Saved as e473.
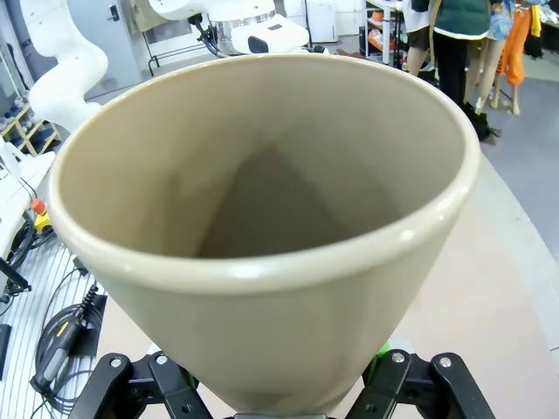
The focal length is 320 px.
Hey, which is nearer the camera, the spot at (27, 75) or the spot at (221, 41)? the spot at (221, 41)
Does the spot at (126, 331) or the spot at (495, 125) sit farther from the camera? the spot at (495, 125)
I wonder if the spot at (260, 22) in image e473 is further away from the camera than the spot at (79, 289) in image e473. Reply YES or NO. NO
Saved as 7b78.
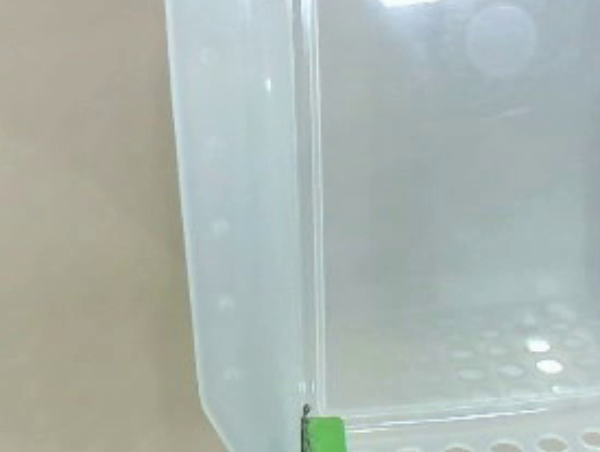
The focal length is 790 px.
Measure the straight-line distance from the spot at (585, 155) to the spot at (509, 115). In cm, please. around 2.4 cm
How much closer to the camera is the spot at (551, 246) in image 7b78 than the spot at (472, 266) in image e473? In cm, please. 17.3 cm
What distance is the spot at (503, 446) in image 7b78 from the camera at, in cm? around 20.9 cm
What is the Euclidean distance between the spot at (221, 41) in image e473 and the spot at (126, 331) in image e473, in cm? around 40.2 cm
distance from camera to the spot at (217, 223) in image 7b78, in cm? around 10.2 cm
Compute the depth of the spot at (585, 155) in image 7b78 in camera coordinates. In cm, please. around 19.7 cm
